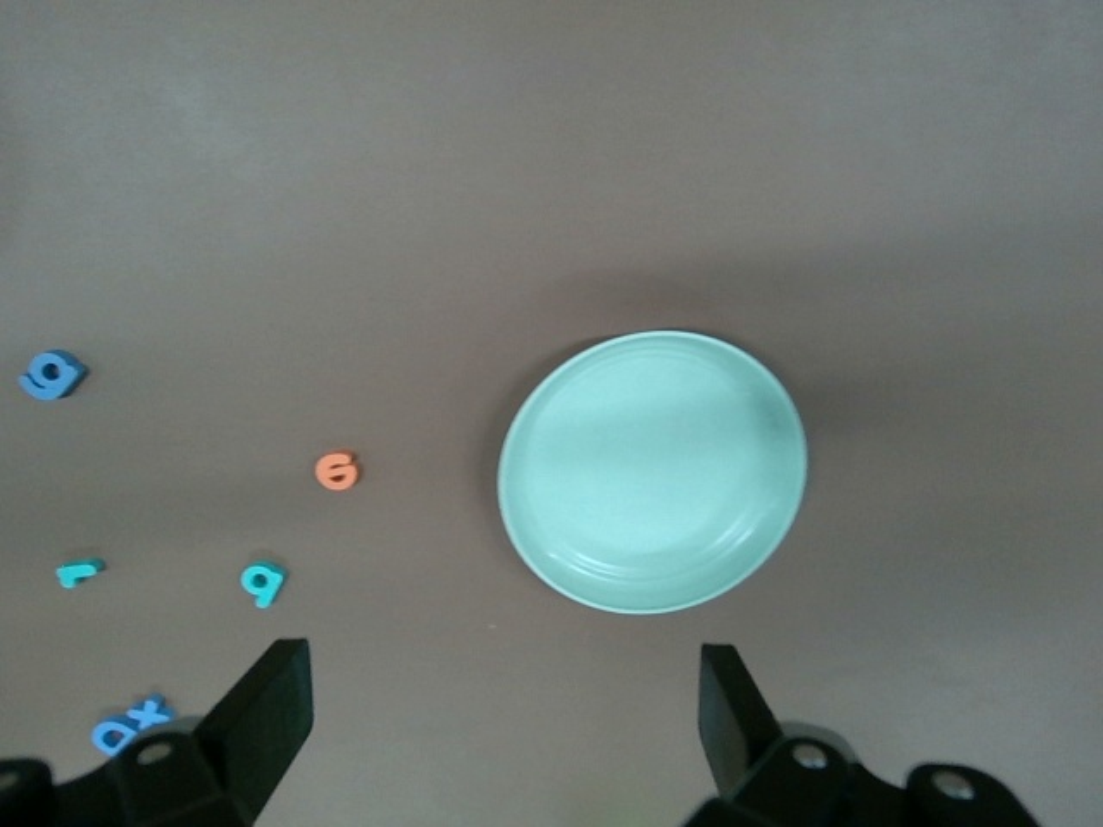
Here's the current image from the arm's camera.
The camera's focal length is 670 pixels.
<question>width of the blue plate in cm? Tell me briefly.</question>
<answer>The blue plate is roughly 19.7 cm across.</answer>
